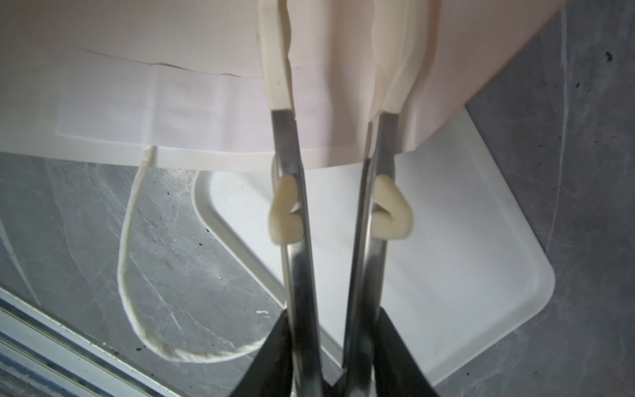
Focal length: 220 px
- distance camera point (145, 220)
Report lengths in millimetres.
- I'd say 194 millimetres.
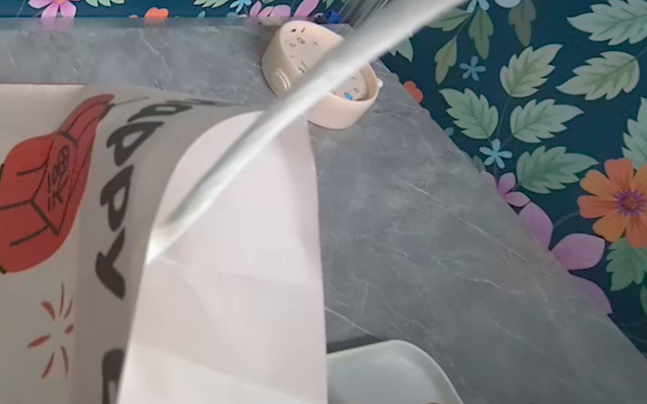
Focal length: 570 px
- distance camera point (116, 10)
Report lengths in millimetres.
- I'd say 561 millimetres.
